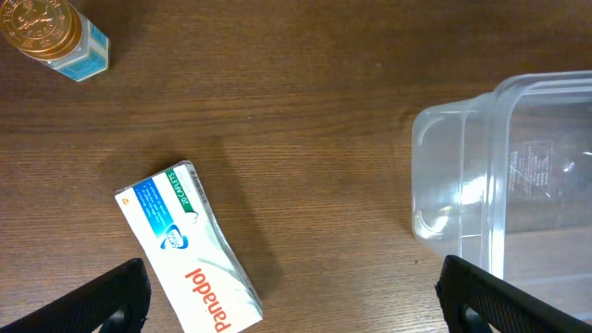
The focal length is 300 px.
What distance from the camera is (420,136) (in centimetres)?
25.6

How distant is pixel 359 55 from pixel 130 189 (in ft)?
0.66

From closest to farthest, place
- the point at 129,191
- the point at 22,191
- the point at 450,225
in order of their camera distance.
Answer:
the point at 129,191 → the point at 22,191 → the point at 450,225

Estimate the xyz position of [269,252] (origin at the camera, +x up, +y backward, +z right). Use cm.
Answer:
(-6.6, -23.5, -2.2)

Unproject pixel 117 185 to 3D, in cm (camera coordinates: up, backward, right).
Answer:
(-1.3, -22.1, -13.3)

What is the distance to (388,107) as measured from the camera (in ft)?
0.83

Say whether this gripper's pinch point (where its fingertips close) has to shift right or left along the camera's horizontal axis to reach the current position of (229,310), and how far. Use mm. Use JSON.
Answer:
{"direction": "left", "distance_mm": 44}

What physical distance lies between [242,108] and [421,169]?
157 millimetres

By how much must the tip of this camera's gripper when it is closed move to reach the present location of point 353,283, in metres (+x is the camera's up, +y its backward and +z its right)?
(-0.061, -0.149, 0.047)

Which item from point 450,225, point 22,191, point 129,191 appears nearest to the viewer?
point 129,191

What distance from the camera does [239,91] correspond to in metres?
0.24

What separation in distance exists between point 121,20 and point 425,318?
0.34 meters

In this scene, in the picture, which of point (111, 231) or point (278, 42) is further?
point (278, 42)

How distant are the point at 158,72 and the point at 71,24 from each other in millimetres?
60

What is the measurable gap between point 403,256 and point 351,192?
7.0 centimetres

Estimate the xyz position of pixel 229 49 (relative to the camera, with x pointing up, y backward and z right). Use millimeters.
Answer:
(93, -237, -53)

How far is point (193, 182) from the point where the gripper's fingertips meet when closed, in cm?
12.7

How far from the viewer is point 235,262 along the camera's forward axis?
21.0 centimetres

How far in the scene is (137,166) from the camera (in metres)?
0.22

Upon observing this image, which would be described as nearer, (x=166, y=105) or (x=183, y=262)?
(x=183, y=262)

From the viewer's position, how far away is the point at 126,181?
0.729 feet

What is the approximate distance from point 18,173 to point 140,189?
0.10 meters

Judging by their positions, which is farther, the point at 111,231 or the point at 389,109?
the point at 389,109

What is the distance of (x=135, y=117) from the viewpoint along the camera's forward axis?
22.5 centimetres

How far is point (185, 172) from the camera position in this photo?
19.7 cm

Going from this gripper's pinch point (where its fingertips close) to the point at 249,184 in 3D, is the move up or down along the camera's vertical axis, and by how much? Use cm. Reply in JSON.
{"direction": "up", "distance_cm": 2.0}

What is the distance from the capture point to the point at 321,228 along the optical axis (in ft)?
0.79
